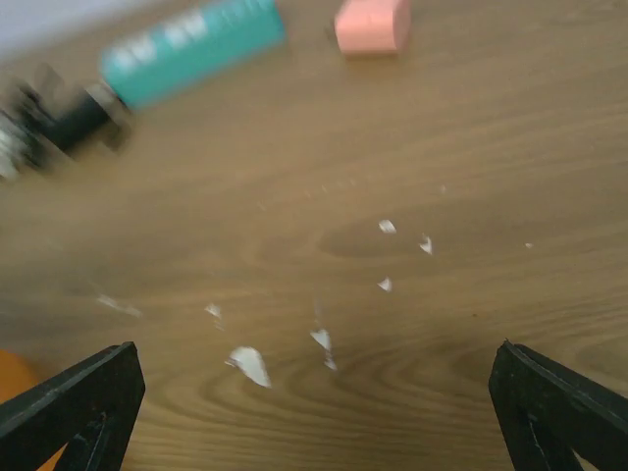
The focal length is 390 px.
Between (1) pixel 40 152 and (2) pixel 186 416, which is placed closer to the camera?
(2) pixel 186 416

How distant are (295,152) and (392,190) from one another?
7.2cm

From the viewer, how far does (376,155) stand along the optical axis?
0.219 m

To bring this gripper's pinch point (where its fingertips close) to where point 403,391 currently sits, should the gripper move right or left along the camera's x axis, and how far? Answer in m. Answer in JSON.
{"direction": "right", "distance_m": 0.033}

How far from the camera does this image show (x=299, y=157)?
0.237m

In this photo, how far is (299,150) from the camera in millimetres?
241

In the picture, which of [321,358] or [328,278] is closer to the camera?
[321,358]

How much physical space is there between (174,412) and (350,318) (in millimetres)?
88

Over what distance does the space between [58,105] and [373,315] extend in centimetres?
40.9

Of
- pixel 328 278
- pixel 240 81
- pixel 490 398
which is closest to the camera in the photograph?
pixel 490 398

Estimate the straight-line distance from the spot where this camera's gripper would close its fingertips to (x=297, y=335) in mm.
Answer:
77

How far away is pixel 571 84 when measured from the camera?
20.6cm

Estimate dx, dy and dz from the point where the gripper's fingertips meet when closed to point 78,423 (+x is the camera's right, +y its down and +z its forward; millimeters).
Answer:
(-45, 2, -25)

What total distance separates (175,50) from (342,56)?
140mm

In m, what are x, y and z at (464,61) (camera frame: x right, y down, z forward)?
(0.095, -0.112, 0.242)

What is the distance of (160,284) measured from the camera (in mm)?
213

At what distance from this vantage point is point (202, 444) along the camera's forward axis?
0.156 meters

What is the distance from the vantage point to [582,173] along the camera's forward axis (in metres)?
0.174

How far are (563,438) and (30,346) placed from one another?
0.255 m

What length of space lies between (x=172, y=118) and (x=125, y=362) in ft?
0.872

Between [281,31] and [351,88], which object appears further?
[281,31]

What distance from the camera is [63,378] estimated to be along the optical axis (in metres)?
0.072

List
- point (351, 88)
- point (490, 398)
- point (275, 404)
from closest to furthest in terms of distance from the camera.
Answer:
1. point (490, 398)
2. point (275, 404)
3. point (351, 88)

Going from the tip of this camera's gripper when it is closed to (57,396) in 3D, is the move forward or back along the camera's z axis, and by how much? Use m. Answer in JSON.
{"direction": "back", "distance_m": 0.031}

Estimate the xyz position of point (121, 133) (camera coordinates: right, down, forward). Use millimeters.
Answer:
(-164, -87, 322)

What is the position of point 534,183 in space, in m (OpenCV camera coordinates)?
(0.103, -0.025, 0.179)

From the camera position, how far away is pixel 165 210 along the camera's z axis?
9.76 inches
